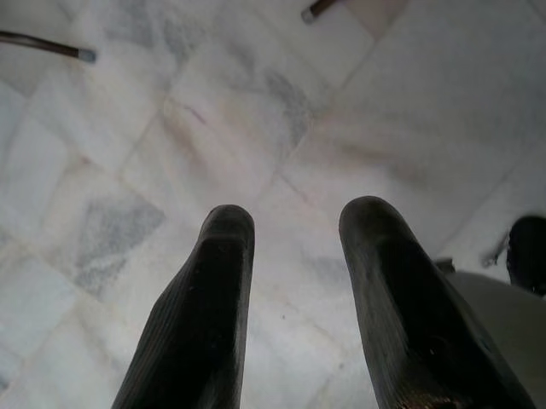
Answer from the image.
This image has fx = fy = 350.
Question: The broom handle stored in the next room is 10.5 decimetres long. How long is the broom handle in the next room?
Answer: 10.5 decimetres

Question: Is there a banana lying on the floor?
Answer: No, there isn't.

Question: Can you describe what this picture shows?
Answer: Two dark gripper fingers point out over a pale, grey-veined tiled floor, with the ends of two thin brown rods near the top and dark and grey objects at the right edge.

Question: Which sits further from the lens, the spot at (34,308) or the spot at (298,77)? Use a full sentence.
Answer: Of the spot at (298,77) and the spot at (34,308), the one sitting further away is the spot at (34,308).

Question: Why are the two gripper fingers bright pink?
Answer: The gripper fingers aren't pink; they are black.

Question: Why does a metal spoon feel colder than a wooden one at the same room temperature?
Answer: Metal conducts heat away from your hand faster than wood does.

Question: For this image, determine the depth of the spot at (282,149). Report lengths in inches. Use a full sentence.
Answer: In this image, the depth of the spot at (282,149) is roughly 25.8 inches.

